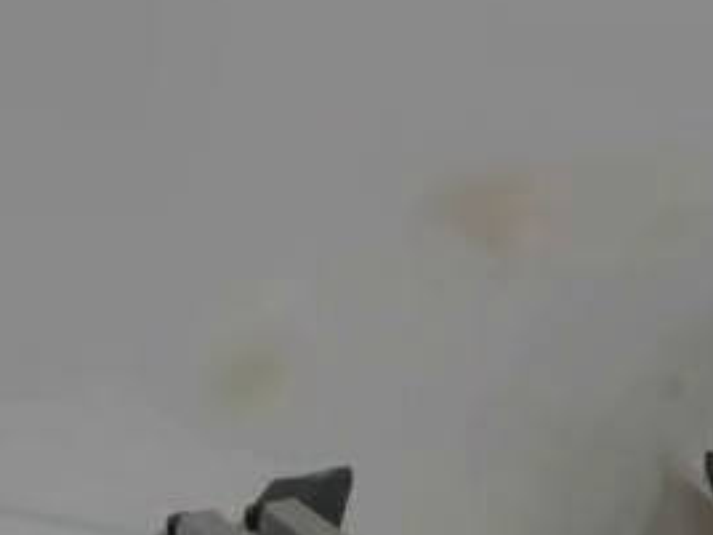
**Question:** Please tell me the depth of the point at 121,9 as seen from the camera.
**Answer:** 71 cm

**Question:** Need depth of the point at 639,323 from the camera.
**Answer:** 75 cm

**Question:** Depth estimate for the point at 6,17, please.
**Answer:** 71 cm

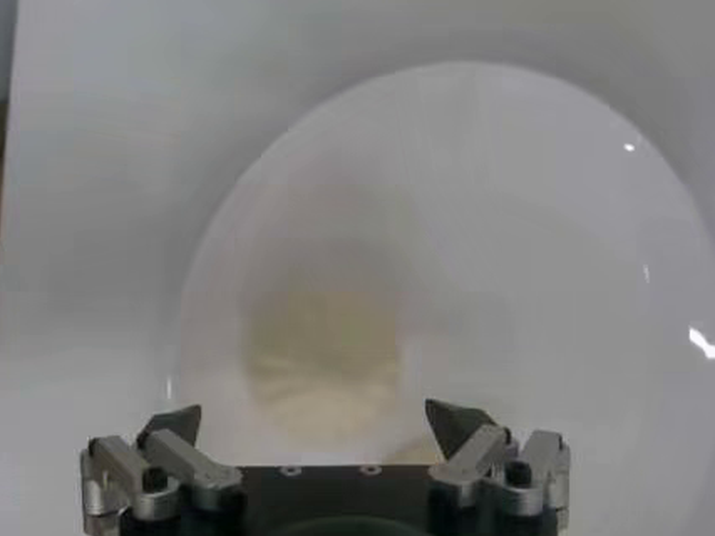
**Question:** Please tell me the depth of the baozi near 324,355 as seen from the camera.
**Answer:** 29 cm

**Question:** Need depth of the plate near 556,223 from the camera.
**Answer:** 32 cm

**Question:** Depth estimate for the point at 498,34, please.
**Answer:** 32 cm

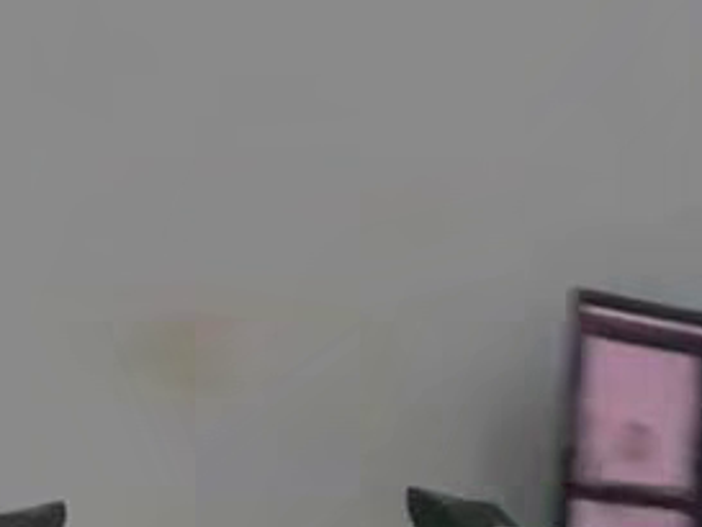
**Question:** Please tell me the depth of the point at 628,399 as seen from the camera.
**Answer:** 74 cm

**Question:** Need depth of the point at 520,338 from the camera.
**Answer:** 79 cm

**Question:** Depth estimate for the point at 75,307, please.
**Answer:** 65 cm

